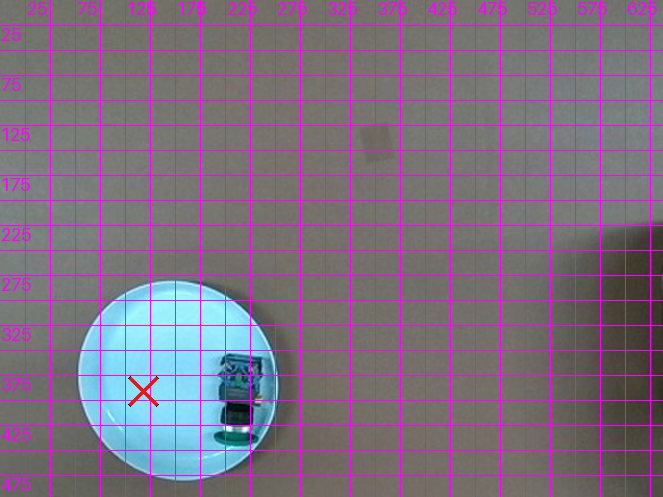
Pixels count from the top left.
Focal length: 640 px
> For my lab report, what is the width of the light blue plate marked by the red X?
7.3 inches
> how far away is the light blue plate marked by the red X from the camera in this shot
23.3 inches, roughly.
